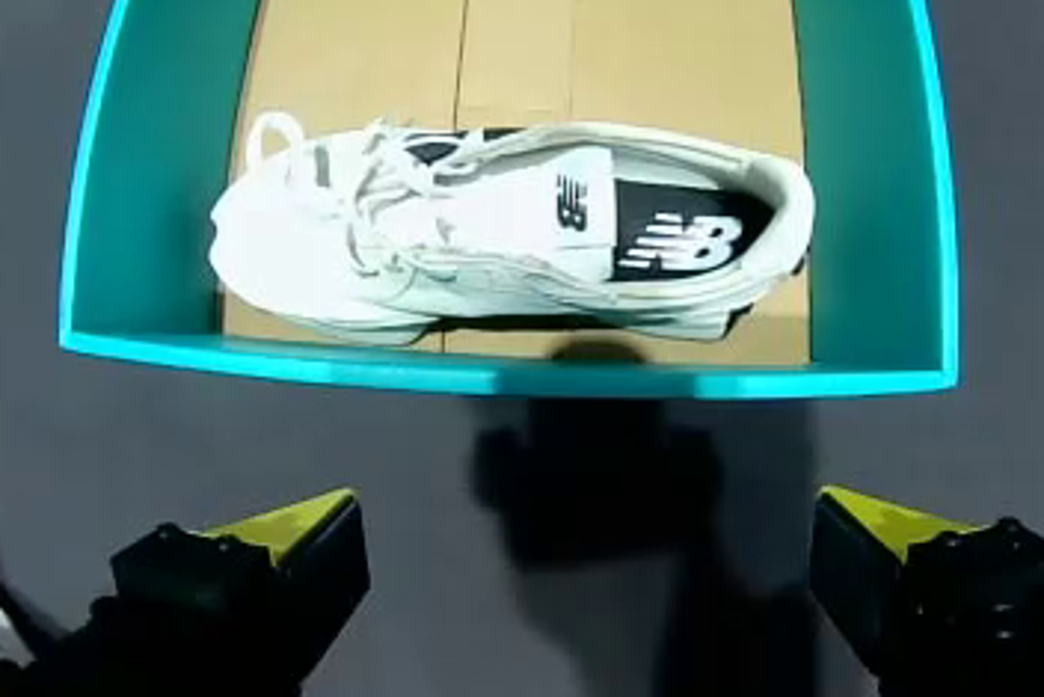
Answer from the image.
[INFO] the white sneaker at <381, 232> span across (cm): 7.5
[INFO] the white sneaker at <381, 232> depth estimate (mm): 256
